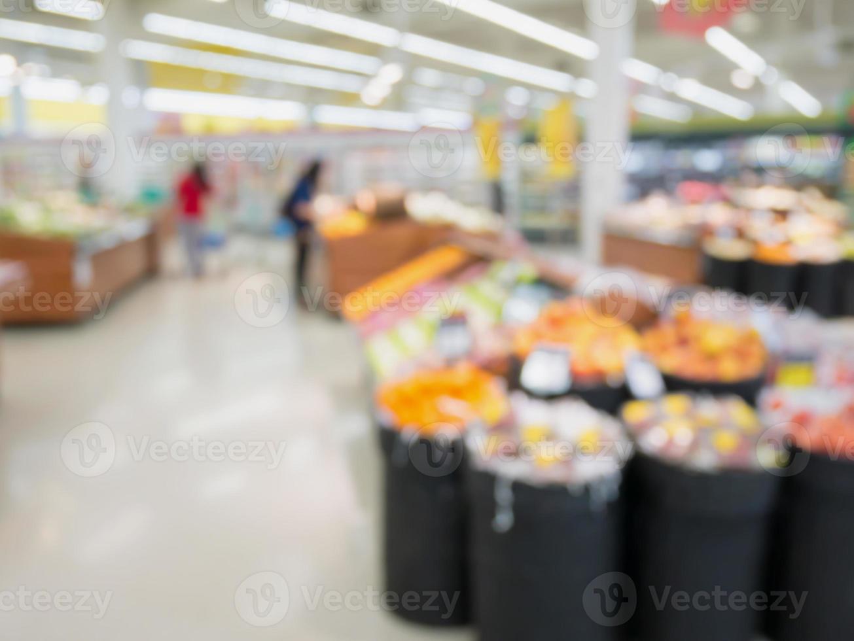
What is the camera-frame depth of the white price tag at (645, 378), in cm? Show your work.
Edge pixels: (638, 351), (638, 399)
True span across the view ≈ 19.4 cm
Apparent span = 399 − 351 = 48 px
Focal length ≈ 750 px
Depth = focal length × true span ÷ apparent span = 750 × 19.4 ÷ 48 = 303.1 cm
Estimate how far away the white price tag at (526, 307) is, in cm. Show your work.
Edge pixels: (539, 285), (508, 324)
True span across the view ≈ 31.4 cm
Apparent span = √((539 − 508)² + (324 − 285)²) = 50 px
Depth = focal length × true span ÷ apparent span = 750 × 31.4 ÷ 50 = 471.0 cm
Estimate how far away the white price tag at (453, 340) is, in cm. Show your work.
Edge pixels: (454, 314), (454, 360)
True span across the view ≈ 24.1 cm
Apparent span = 360 − 314 = 46 px
Depth = focal length × true span ÷ apparent span = 750 × 24.1 ÷ 46 = 392.9 cm
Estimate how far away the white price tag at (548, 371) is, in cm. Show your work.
Edge pixels: (518, 376), (571, 376)
True span across the view ≈ 22.0 cm
Apparent span = 571 − 518 = 53 px
Depth = focal length × true span ÷ apparent span = 750 × 22.0 ÷ 53 = 311.3 cm
